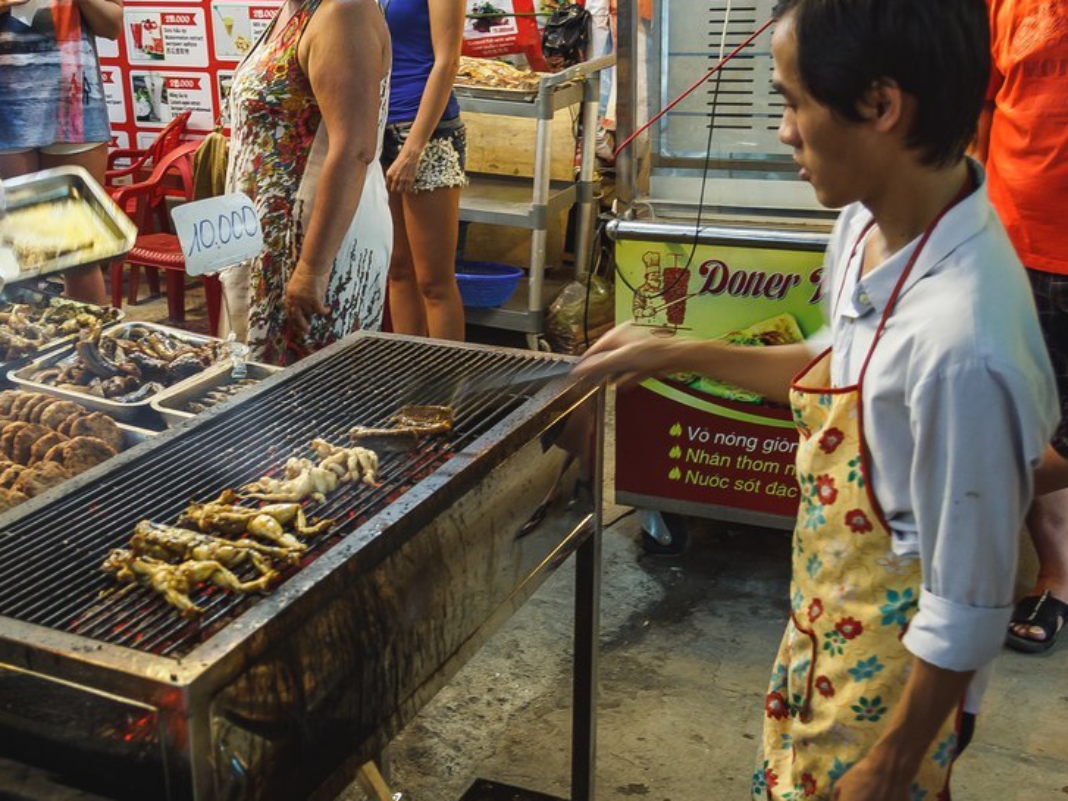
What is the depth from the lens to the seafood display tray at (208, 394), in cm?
318.2
